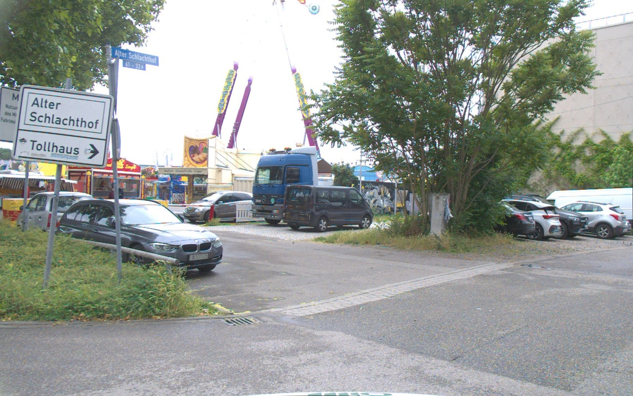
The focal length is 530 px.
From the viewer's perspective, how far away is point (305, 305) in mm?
8282

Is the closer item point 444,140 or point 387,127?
point 387,127

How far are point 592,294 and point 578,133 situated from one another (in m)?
35.9

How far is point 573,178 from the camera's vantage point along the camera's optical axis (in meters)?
40.8

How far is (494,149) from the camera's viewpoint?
18070mm

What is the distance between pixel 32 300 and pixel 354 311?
14.2 ft

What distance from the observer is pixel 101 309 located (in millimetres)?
7052

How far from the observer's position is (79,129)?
7471mm

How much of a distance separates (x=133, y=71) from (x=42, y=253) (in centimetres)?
359

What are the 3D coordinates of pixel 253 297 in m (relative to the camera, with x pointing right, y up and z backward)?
(-1.12, -1.59, -8.69)

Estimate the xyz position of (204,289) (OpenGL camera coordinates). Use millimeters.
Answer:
(-2030, -1570, -9226)

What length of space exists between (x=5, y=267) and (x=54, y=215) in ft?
22.0

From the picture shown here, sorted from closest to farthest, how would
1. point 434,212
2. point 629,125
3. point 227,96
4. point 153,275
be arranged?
point 153,275, point 434,212, point 629,125, point 227,96

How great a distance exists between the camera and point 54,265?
8614 mm

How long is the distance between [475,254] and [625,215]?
14.7 meters

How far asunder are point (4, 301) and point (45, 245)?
2.92 metres

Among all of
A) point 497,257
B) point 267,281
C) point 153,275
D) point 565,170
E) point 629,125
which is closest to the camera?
point 153,275

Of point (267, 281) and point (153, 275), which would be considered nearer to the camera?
point (153, 275)

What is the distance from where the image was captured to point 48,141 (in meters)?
7.40

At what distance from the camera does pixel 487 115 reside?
17.5 meters

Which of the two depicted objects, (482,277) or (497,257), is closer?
(482,277)

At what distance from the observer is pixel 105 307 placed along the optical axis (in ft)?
23.3

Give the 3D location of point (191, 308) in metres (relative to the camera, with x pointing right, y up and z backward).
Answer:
(-1.83, -1.51, -7.48)
